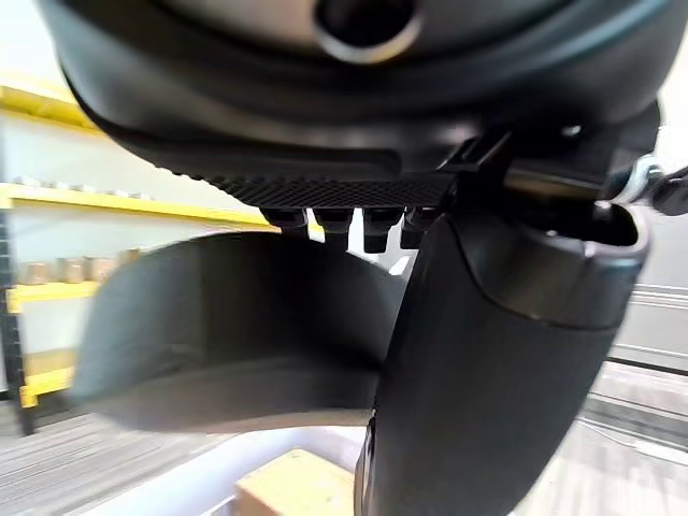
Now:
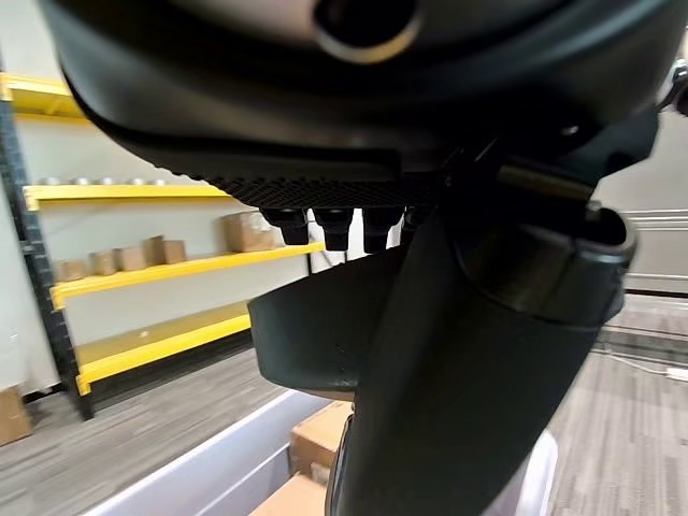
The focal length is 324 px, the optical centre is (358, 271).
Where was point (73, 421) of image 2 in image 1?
[12, 435]
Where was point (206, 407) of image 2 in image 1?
[158, 437]
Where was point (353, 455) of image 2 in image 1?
on the gripper
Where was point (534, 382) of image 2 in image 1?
on the gripper
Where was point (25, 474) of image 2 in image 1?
out of view
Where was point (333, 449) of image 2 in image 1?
[278, 511]
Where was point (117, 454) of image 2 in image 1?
[52, 480]
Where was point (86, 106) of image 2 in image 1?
on the gripper
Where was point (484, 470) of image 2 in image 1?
on the gripper
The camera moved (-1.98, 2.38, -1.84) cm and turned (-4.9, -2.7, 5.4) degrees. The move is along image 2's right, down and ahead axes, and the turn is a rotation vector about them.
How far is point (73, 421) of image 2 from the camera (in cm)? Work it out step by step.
Match in image 1: (12, 435)
Lens distortion: too large to triangulate
Estimated depth ≈ 132.1 cm
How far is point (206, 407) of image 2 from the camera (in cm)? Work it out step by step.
Match in image 1: (158, 437)
Lens distortion: small
Without the rotation = (158, 437) rotated by (4.9, 2.7, -5.4) degrees = (200, 416)
Shift in y = 416 − 407 = 9 px, too small to triangulate
Estimated depth ≈ 135.1 cm
